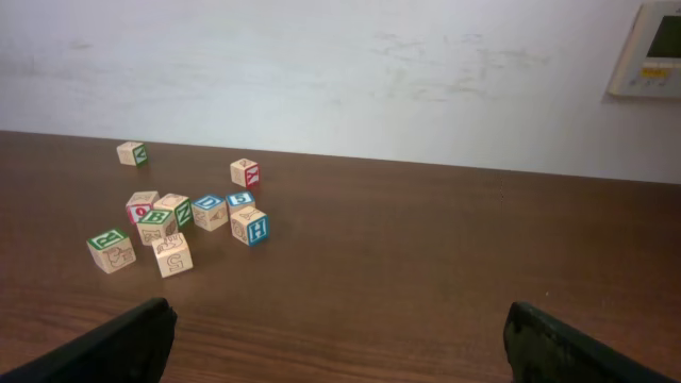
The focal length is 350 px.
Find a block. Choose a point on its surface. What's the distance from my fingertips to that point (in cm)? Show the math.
Where the fingertips would meet: at (336, 317), depth ≈ 9.5 cm
Block: at (110, 246), depth ≈ 34.4 cm
Forward = object depth − fingertip depth = 34.4 − 9.5 = 24.9 cm
Right of the fingertips ≈ -22.8 cm
Down from the fingertips ≈ 2.2 cm
Distance = √(forward² + right² + down²) = √(24.9² + (-22.8)² + 2.2²) = 33.8 cm
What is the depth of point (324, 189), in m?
0.52
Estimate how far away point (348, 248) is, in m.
0.40
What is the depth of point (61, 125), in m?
0.69
